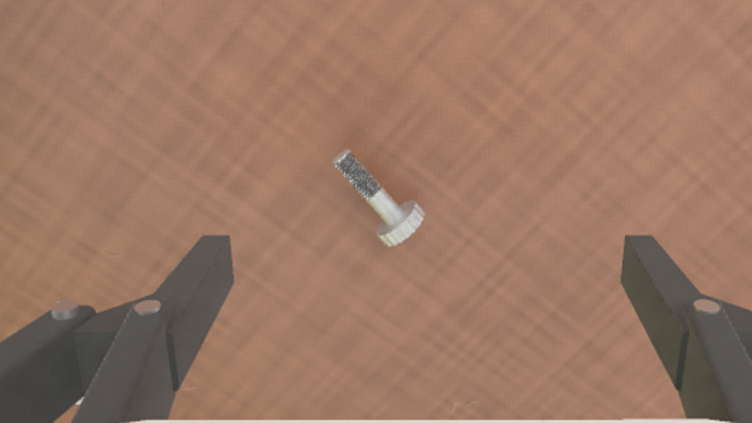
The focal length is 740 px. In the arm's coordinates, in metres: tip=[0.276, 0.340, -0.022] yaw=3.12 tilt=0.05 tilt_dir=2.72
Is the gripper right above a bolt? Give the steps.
Bolt: at (381, 202)
Where the gripper would land: (420, 190)
Error right in the image ≈ -0.011 m
Error up in the image ≈ 0.001 m
Image right, in the arm's axes = (cos(yaw), sin(yaw)) = (cos(3.12), sin(3.12)) = (-1.000, 0.022)
Image up, in the arm's axes = (-sin(yaw), cos(yaw)) = (-0.022, -1.000)
Move = error right × image right + error up × image up = -0.011 × (-1.000, 0.022) + 0.001 × (-0.022, -1.000) = (0.011, -0.001) m
New position = tip + move = (0.276, 0.340) + (0.011, -0.001) = (0.287, 0.339) m
Distance to move = √(0.011² + (-0.001)²) = 0.011 m
Lined up (within 0.02 m)? 0.011 < 0.02, so yes
